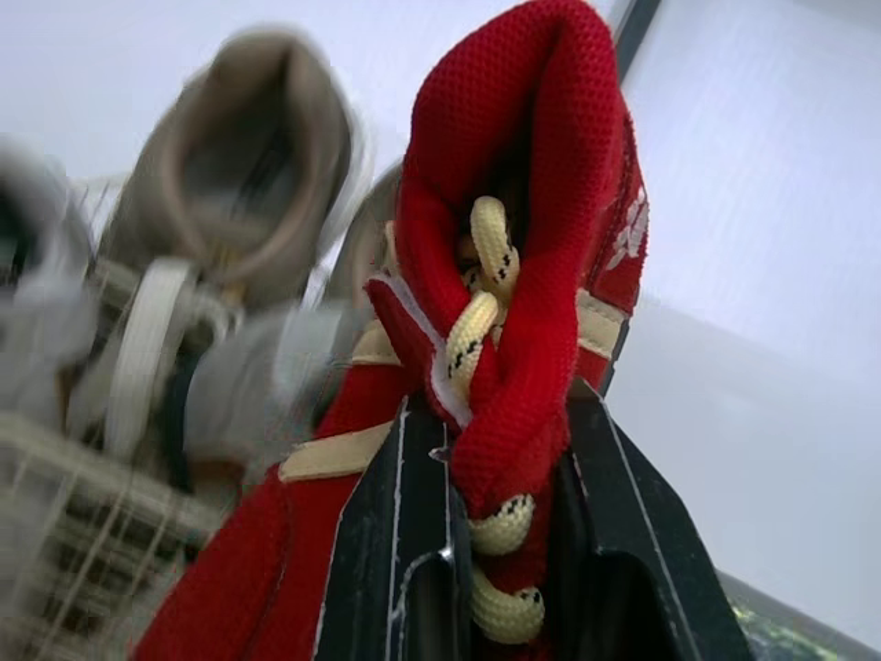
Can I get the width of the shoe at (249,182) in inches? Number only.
3.3
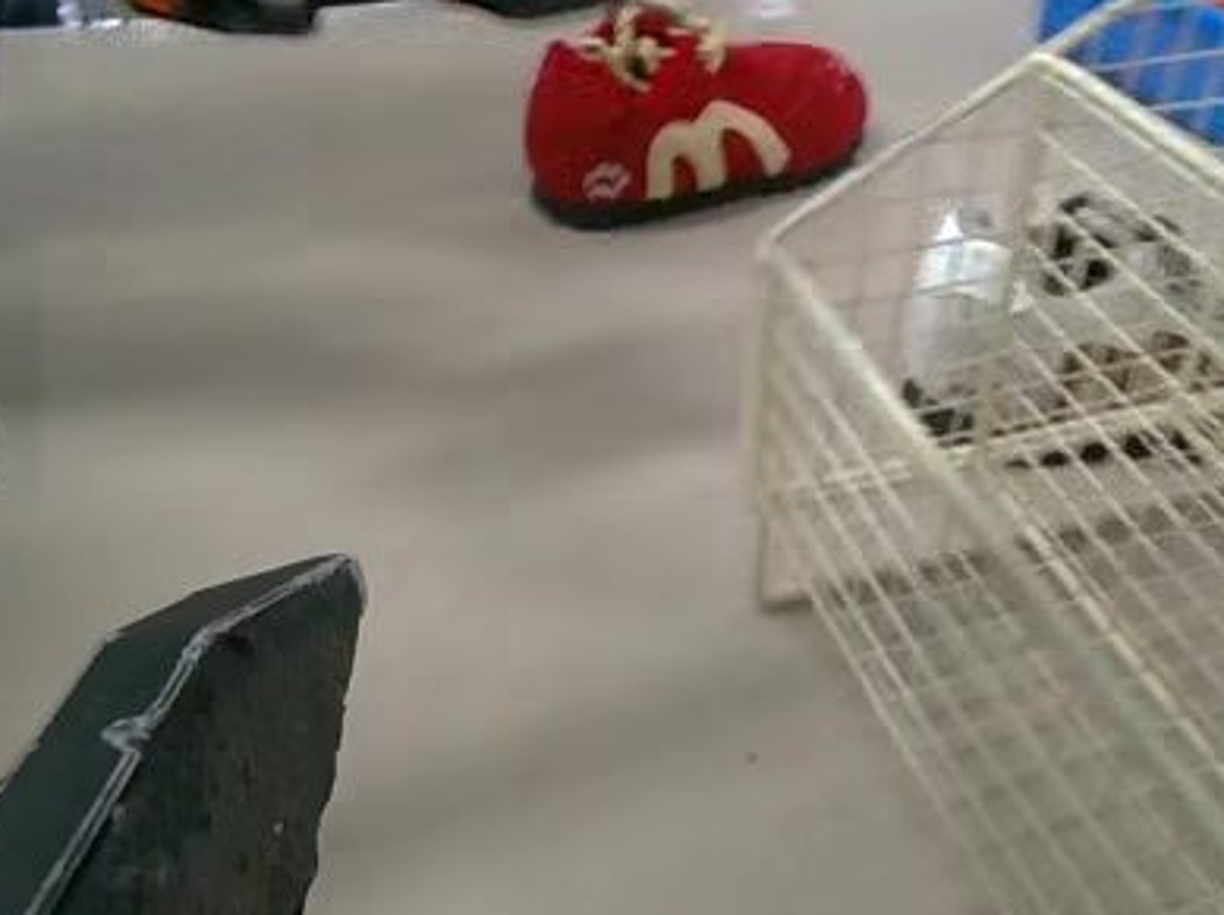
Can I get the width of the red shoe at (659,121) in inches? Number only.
2.9
